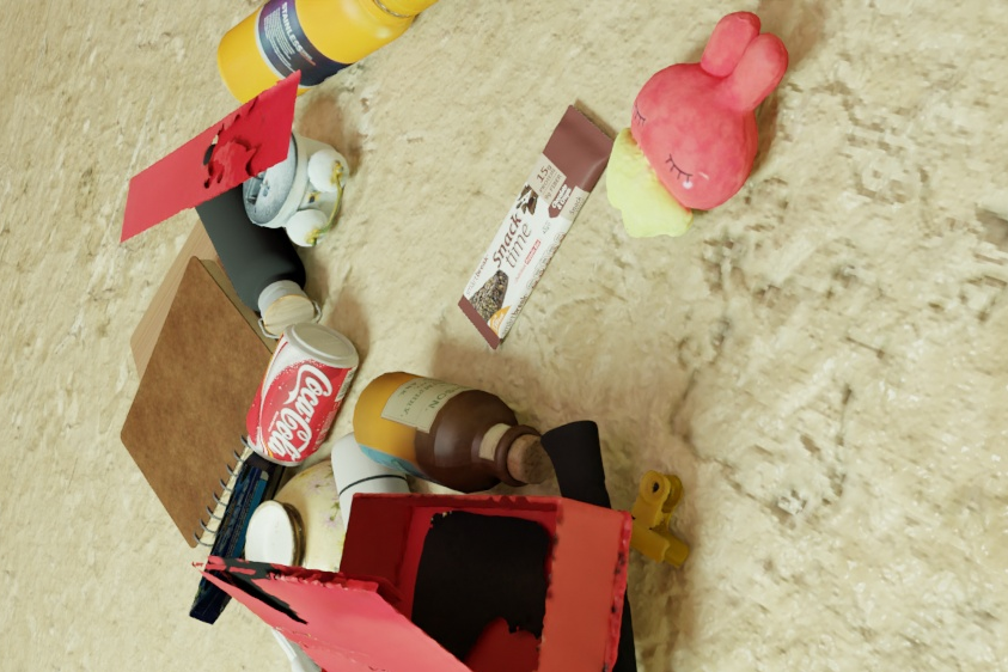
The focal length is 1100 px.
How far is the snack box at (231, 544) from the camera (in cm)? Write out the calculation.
Edges: (266, 460), (197, 619)
Physical span across the line of sight ≈ 14.6 cm
Span in pixels = √((266 − 197)² + (619 − 460)²) = 173 px
Distance from the camera = focal length × physical span / span in pixels = 1100 × 14.6 / 173 = 92.8 cm
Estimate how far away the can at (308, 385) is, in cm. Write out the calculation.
Edges: (330, 327), (271, 461)
Physical span across the line of sight ≈ 11.6 cm
Span in pixels = √((330 − 271)² + (461 − 327)²) = 146 px
Distance from the camera = focal length × physical span / span in pixels = 1100 × 11.6 / 146 = 87.4 cm
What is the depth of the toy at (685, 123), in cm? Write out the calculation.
Edges: (752, 12), (644, 237)
Physical span across the line of sight ≈ 13.7 cm
Span in pixels = √((752 − 644)² + (237 − 12)²) = 250 px
Distance from the camera = focal length × physical span / span in pixels = 1100 × 13.7 / 250 = 60.3 cm
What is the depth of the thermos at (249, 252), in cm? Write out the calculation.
Edges: (225, 190), (293, 325)
Physical span across the line of sight ≈ 13.1 cm
Span in pixels = √((293 − 225)² + (325 − 190)²) = 151 px
Distance from the camera = focal length × physical span / span in pixels = 1100 × 13.1 / 151 = 95.4 cm
